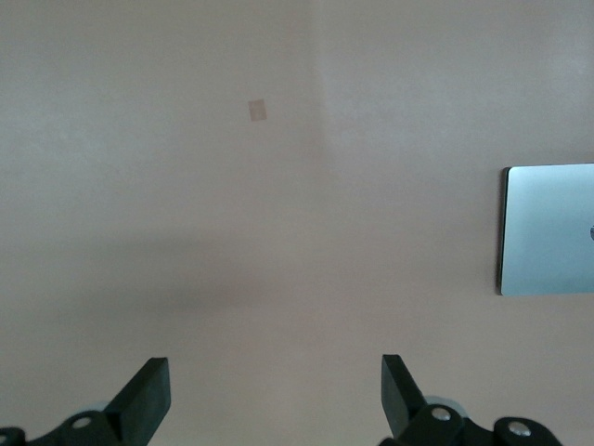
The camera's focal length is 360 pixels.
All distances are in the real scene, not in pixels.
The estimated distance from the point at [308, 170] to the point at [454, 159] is 227 millimeters.
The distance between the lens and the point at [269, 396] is 615 millimeters.
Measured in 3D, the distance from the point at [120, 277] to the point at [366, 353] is 424 millimeters.
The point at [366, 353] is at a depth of 606 millimeters.
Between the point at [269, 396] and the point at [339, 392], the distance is 120 millimeters.
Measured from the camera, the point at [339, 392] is 617 millimeters away.
